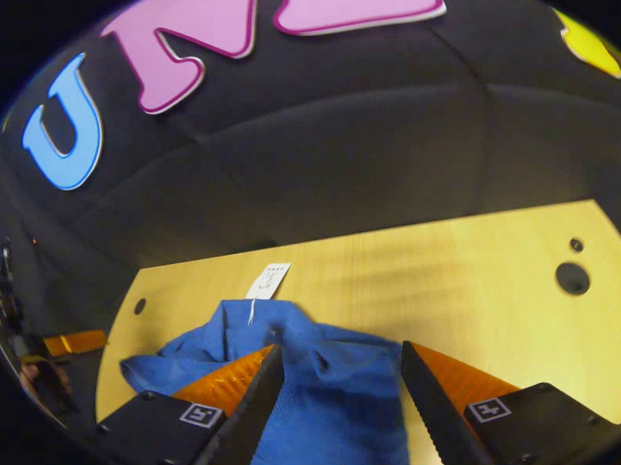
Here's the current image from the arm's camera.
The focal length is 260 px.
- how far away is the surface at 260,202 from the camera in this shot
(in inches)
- approximately 15 in
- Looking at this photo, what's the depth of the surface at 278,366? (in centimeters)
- approximately 13 cm
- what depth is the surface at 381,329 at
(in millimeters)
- approximately 256 mm
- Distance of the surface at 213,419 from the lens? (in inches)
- approximately 2 in
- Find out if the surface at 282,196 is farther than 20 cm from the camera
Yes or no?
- yes
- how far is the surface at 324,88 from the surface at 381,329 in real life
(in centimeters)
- approximately 31 cm
